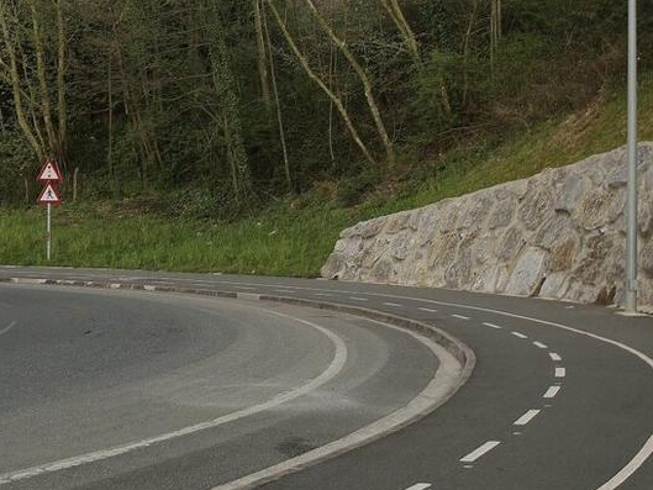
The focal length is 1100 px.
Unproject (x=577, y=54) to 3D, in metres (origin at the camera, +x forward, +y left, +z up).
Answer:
(34.99, -7.68, 5.91)

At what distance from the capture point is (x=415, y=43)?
125 ft

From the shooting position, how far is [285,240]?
35.2 metres

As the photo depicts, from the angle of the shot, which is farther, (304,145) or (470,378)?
(304,145)

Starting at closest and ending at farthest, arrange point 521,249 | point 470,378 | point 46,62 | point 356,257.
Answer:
point 470,378 → point 521,249 → point 356,257 → point 46,62

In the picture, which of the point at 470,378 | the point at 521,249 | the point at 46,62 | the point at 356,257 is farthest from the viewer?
the point at 46,62

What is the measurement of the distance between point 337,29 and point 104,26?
966cm

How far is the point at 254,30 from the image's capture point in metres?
42.7

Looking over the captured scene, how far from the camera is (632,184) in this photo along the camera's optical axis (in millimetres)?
20761

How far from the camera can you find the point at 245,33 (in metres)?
42.9

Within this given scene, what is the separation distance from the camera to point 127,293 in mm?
26121

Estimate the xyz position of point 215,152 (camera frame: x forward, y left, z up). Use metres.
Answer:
(42.92, 4.37, 3.65)

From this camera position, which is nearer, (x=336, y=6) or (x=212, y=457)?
(x=212, y=457)

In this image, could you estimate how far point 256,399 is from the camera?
427 inches

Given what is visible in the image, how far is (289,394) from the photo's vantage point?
11.2 metres

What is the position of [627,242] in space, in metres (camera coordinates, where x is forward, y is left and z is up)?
(21.26, -5.52, 0.07)

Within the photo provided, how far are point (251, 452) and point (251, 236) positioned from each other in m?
29.0

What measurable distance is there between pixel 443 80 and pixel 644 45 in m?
7.76

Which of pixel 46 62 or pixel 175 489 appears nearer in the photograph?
pixel 175 489

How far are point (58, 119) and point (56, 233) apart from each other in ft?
28.9

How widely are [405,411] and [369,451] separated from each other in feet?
6.16

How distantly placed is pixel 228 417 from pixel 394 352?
18.5ft

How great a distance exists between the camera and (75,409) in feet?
32.6
